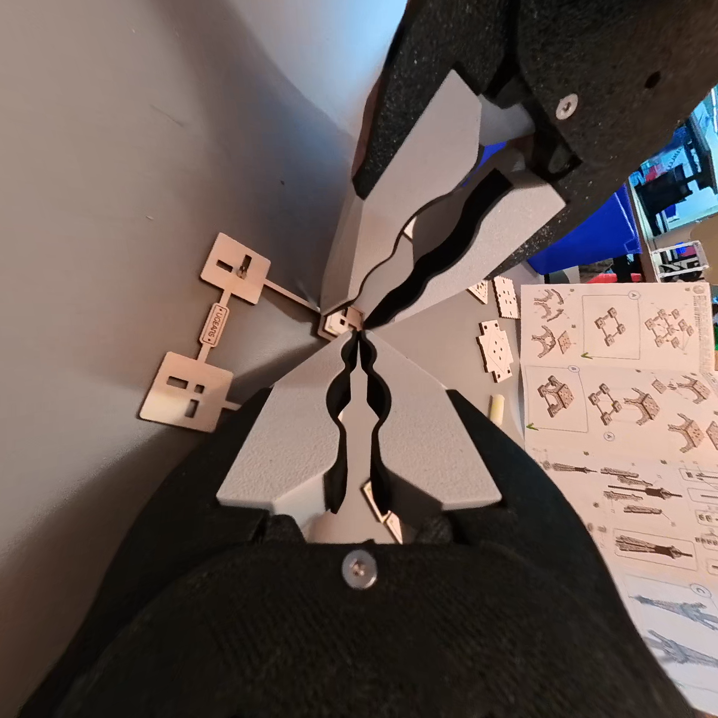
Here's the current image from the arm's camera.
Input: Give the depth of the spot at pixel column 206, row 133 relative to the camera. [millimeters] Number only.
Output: 143
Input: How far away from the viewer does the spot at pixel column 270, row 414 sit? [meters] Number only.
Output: 0.085
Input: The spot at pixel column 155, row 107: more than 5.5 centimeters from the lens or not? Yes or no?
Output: yes
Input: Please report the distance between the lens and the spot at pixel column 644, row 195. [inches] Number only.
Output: 136.4
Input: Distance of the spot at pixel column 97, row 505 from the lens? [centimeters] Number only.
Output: 9.5
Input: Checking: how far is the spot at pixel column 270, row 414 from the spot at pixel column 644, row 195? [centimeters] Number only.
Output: 509.6
